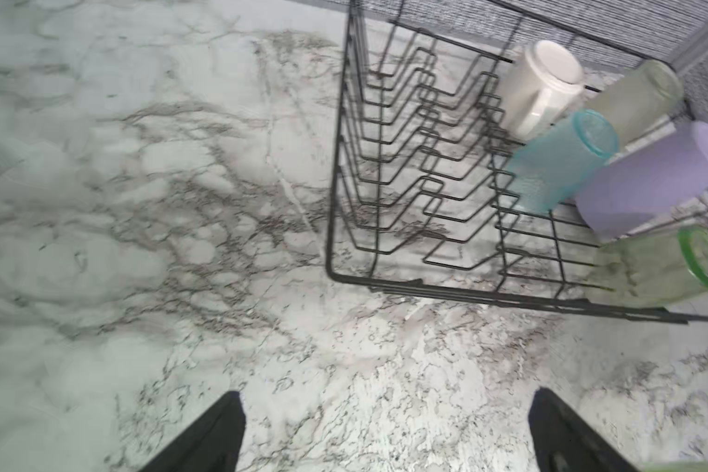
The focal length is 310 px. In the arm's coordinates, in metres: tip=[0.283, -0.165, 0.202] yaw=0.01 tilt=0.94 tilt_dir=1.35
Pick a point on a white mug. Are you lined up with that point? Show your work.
White mug: pixel (539, 89)
Spot straight below the gripper: (310, 397)
Offset right in the image ≈ 0.219 m
Offset up in the image ≈ 0.294 m
Image right, in the arm's axes = (cos(yaw), sin(yaw)) = (cos(0.01), sin(0.01)) = (1.000, 0.010)
Image up, in the arm's axes = (-sin(yaw), cos(yaw)) = (-0.010, 1.000)
Move = offset right · image right + offset up · image up = 0.219 · (1.000, 0.010) + 0.294 · (-0.010, 1.000) = (0.216, 0.296) m
Goal = tip + move = (0.283, -0.165) + (0.216, 0.296) = (0.499, 0.131) m
Distance to move = √(0.216² + 0.296²) = 0.366 m
Lined up (within 0.02 m)? 0.366 ≥ 0.02, so no
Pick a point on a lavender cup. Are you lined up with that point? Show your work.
Lavender cup: pixel (654, 180)
Spot straight below the gripper: (310, 397)
Offset right in the image ≈ 0.333 m
Offset up in the image ≈ 0.193 m
Image right, in the arm's axes = (cos(yaw), sin(yaw)) = (cos(0.01), sin(0.01)) = (1.000, 0.010)
Image up, in the arm's axes = (-sin(yaw), cos(yaw)) = (-0.010, 1.000)
Move = offset right · image right + offset up · image up = 0.333 · (1.000, 0.010) + 0.193 · (-0.010, 1.000) = (0.331, 0.196) m
Goal = tip + move = (0.283, -0.165) + (0.331, 0.196) = (0.614, 0.031) m
Distance to move = √(0.331² + 0.196²) = 0.385 m
Lined up (within 0.02 m)? 0.385 ≥ 0.02, so no
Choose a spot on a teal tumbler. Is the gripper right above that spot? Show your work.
Teal tumbler: pixel (558, 162)
Spot straight below the gripper: (310, 397)
Offset right in the image ≈ 0.224 m
Offset up in the image ≈ 0.204 m
Image right, in the arm's axes = (cos(yaw), sin(yaw)) = (cos(0.01), sin(0.01)) = (1.000, 0.010)
Image up, in the arm's axes = (-sin(yaw), cos(yaw)) = (-0.010, 1.000)
Move = offset right · image right + offset up · image up = 0.224 · (1.000, 0.010) + 0.204 · (-0.010, 1.000) = (0.222, 0.206) m
Goal = tip + move = (0.283, -0.165) + (0.222, 0.206) = (0.505, 0.041) m
Distance to move = √(0.222² + 0.206²) = 0.303 m
Lined up (within 0.02 m)? 0.303 ≥ 0.02, so no
